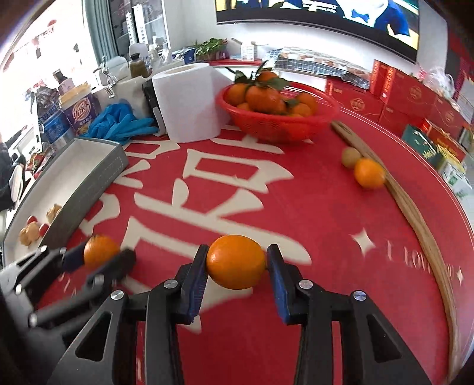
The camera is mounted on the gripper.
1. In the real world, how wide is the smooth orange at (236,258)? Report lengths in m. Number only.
0.033
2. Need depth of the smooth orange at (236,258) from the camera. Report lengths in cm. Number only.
9.5
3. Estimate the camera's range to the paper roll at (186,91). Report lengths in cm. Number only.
18.0
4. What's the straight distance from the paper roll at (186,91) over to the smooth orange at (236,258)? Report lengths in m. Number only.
0.191
